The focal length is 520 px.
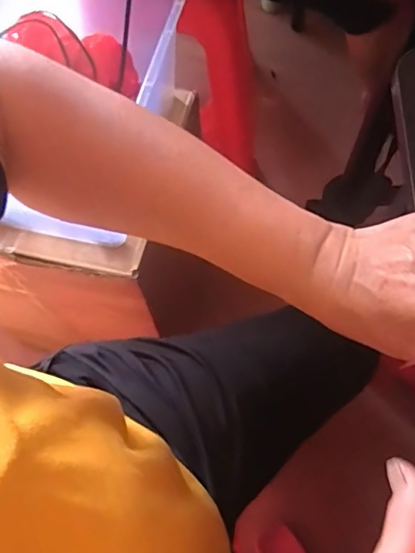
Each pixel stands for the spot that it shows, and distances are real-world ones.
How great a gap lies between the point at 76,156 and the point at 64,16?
459mm

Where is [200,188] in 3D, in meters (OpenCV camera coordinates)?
(-0.002, -0.049, 0.301)

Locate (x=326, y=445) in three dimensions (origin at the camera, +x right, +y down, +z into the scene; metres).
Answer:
(0.235, 0.333, 0.985)

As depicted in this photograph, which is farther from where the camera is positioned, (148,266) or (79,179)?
(148,266)

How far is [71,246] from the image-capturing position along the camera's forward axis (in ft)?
2.14

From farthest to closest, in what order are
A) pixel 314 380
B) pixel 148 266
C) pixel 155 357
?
pixel 148 266 → pixel 314 380 → pixel 155 357

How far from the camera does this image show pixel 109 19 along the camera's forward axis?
26.70 inches

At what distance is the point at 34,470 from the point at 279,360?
1.273ft

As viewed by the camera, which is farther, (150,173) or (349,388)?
(349,388)

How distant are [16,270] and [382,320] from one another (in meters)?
0.52

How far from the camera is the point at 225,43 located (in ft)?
3.12

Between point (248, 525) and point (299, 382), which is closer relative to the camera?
point (299, 382)

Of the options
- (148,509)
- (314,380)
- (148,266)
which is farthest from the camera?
(148,266)

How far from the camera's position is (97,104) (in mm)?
311

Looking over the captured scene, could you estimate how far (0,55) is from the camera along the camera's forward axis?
0.982 ft

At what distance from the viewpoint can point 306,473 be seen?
974 mm

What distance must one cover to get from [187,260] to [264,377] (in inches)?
17.50

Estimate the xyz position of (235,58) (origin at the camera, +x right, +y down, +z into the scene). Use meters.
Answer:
(0.056, -0.395, 0.979)

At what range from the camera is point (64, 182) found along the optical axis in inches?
12.95

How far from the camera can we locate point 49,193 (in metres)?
0.34

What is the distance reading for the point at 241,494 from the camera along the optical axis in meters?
0.51

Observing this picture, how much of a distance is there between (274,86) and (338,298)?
124.1 centimetres

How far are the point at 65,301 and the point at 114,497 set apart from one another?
0.57 metres
